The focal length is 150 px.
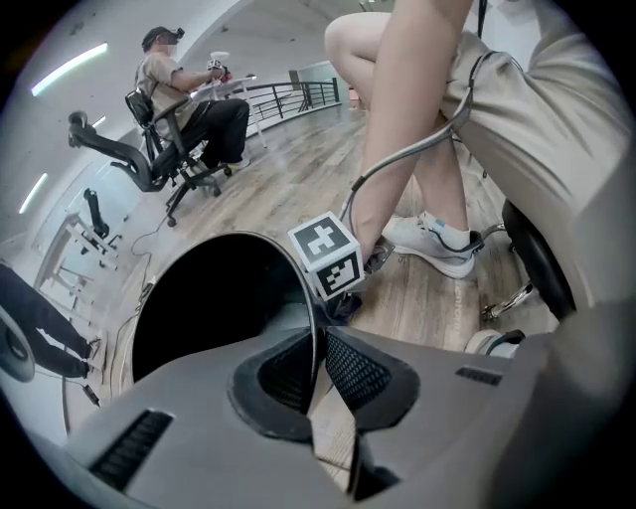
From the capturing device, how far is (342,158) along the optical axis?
0.778m

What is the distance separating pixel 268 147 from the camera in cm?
127.7

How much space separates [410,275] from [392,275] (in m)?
0.049

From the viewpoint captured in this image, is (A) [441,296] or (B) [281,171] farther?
(B) [281,171]

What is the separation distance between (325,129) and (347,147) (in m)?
0.740

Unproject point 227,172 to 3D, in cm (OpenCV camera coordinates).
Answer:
(-76.9, -68.4, 104.8)

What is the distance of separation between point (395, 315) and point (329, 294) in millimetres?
204

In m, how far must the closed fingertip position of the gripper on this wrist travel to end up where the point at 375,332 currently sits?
0.232

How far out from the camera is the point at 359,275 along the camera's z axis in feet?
0.621

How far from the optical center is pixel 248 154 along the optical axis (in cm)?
131.9

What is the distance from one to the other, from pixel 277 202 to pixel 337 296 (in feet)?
1.767

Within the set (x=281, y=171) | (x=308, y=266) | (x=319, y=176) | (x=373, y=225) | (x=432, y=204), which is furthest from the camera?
(x=281, y=171)

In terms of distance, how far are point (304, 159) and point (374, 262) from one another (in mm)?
899

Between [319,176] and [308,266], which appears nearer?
[308,266]

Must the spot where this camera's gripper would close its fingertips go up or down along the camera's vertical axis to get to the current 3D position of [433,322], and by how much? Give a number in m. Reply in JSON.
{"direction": "down", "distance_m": 0.096}

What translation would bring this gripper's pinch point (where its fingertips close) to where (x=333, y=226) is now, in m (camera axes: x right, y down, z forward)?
(0.009, -0.087, 0.066)

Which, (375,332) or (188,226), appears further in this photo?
(188,226)

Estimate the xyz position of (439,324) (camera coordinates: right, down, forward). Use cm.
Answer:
(26.3, 15.4, 25.8)

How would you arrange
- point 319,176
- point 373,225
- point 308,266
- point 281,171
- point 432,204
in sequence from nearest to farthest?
point 308,266 < point 373,225 < point 432,204 < point 319,176 < point 281,171

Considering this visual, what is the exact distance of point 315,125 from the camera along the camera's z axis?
1.538 metres

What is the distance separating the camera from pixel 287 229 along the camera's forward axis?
0.517 meters

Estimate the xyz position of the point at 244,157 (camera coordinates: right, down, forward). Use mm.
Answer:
(-647, -845, 1099)

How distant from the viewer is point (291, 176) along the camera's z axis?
0.754 m

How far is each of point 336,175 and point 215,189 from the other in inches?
32.77

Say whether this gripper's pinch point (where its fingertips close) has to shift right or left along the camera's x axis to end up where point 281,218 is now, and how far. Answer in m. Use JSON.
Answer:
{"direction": "left", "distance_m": 0.152}

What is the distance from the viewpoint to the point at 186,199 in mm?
1056

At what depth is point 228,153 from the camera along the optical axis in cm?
98.9
